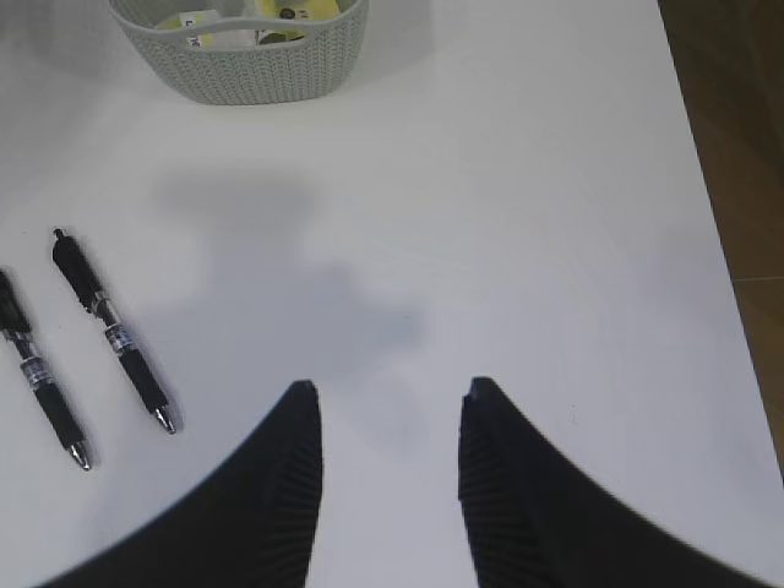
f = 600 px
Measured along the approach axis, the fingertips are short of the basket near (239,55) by 0.266m.
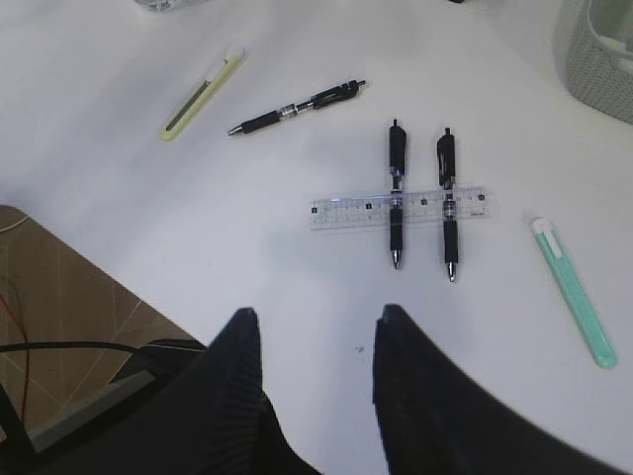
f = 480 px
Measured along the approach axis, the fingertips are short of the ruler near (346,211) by 0.309m.
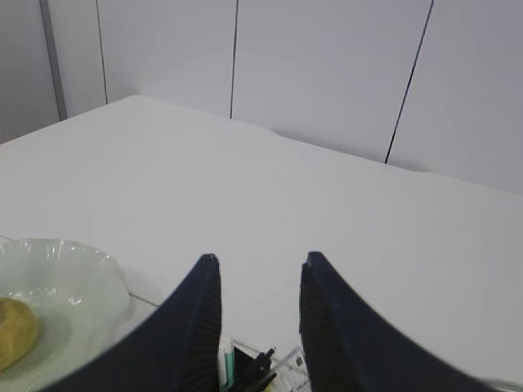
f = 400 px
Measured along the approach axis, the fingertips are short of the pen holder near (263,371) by 0.126m.
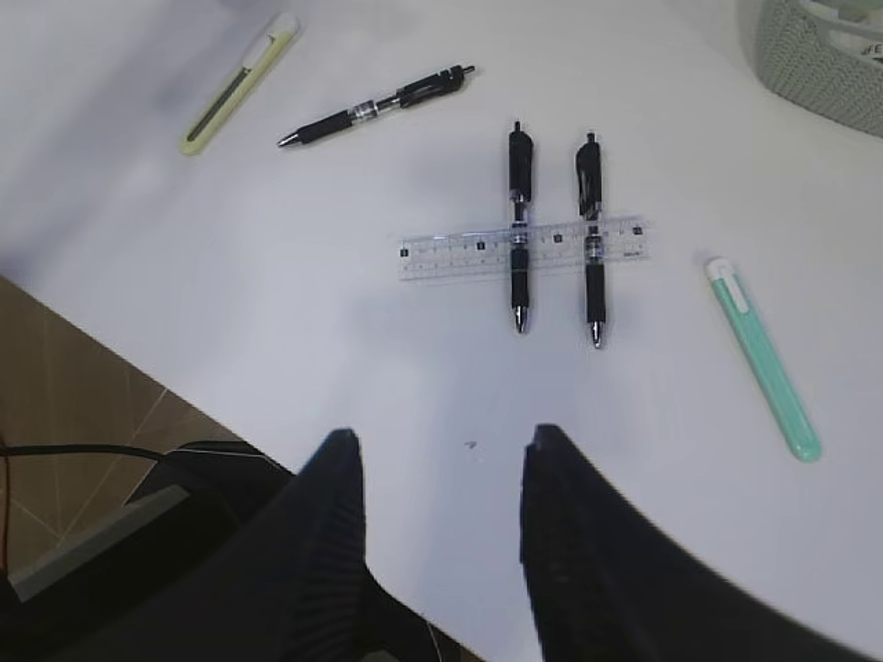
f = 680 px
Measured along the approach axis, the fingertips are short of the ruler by 0.311m.
